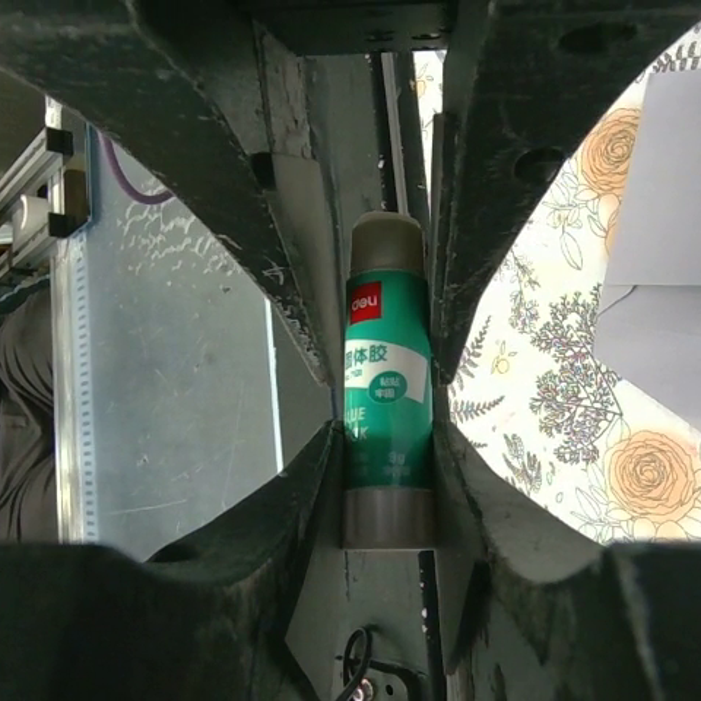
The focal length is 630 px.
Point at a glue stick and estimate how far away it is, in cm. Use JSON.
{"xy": [389, 400], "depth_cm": 13.3}
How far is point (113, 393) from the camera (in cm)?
65.6
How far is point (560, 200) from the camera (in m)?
0.31
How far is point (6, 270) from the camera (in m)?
0.86
